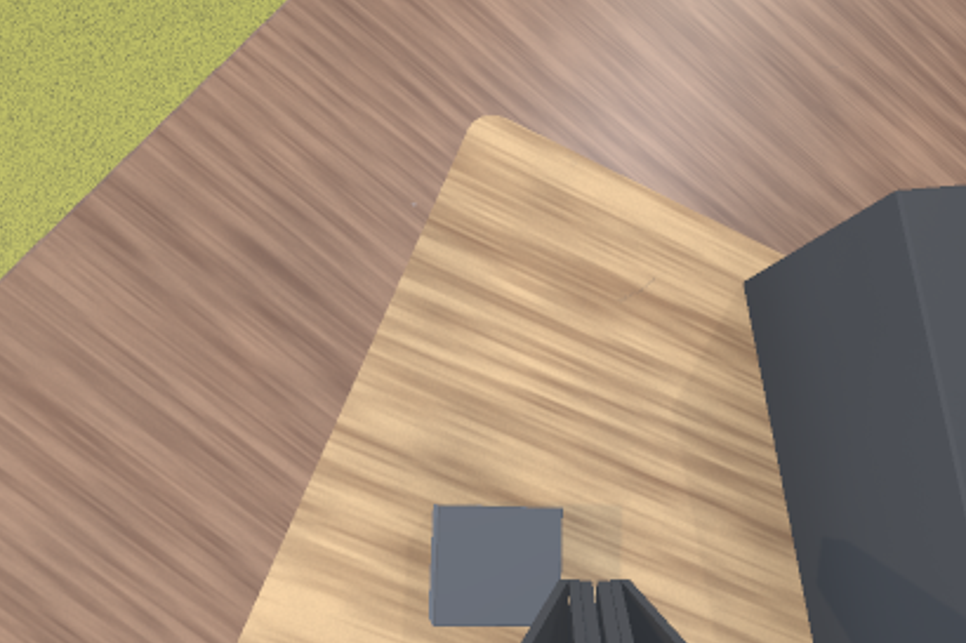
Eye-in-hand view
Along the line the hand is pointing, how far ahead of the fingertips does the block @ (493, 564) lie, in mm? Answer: 61
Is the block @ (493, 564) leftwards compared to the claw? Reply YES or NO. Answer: YES.
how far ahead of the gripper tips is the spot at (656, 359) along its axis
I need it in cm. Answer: 11.3
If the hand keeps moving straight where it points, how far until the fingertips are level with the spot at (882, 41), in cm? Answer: 18.0
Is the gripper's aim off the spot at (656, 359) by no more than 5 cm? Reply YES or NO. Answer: YES.
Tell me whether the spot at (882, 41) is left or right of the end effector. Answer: right
